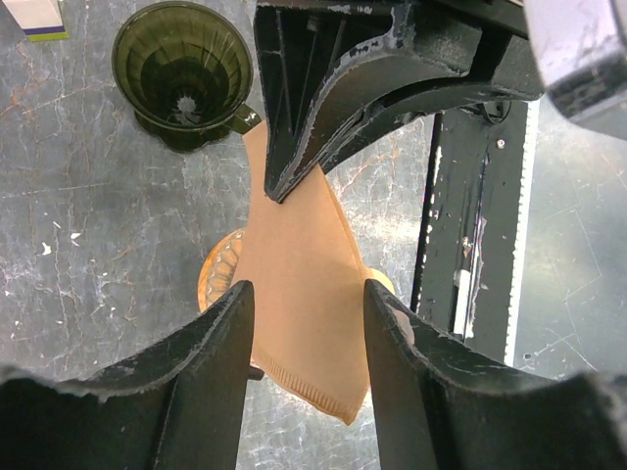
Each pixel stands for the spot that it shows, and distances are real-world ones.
What is the direct line distance between the point at (413, 352) and the point at (293, 257)?
About 3.9 inches.
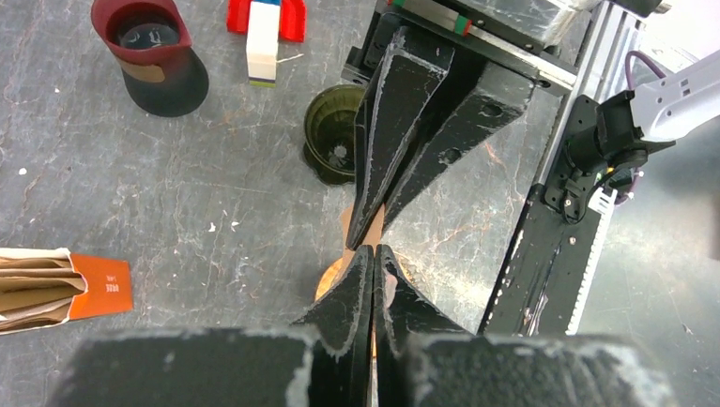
What is the direct line distance between the point at (459, 4) and the point at (143, 170)?
About 17.3 inches.
